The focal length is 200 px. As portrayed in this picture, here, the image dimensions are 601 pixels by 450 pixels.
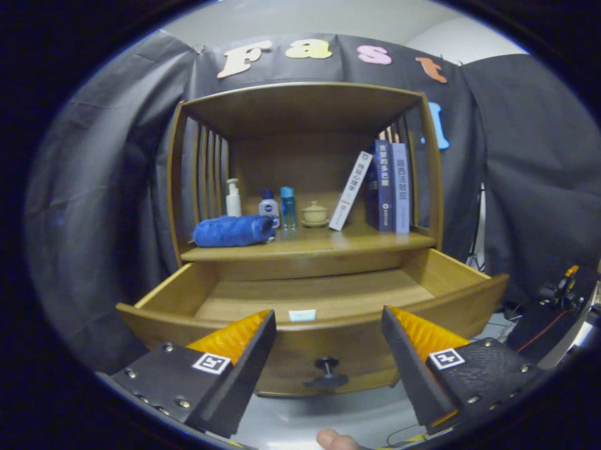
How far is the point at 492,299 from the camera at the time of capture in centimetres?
16.9

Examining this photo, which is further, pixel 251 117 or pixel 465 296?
pixel 251 117

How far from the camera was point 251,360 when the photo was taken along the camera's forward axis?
0.080 m

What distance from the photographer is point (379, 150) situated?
0.458 meters

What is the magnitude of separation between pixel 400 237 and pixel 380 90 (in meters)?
0.387

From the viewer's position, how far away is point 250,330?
0.353 feet

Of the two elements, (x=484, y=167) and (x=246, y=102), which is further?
(x=484, y=167)

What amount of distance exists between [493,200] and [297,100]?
3.603 feet

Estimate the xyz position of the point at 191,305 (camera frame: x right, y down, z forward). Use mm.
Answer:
(-220, 174, 333)

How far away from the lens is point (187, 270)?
0.348 metres

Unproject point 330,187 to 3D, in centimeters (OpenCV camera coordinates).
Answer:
(9.9, -14.7, 68.6)

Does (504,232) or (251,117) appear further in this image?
(504,232)

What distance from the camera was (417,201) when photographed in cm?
43.5

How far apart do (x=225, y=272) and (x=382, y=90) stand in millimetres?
619

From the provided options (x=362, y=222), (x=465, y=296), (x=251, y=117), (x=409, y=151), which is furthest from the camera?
(x=362, y=222)

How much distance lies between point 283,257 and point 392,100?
0.478 m

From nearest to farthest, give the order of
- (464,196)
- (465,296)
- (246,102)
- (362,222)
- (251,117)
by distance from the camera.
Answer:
1. (465,296)
2. (246,102)
3. (251,117)
4. (362,222)
5. (464,196)

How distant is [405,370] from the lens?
0.065 m

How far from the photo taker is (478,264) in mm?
889

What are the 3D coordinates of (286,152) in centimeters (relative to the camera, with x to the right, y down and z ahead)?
(-5.6, -28.9, 67.2)

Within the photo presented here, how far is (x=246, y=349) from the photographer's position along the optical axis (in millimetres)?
82

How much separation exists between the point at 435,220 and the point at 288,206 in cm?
40.3

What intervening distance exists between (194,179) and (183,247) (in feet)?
0.618
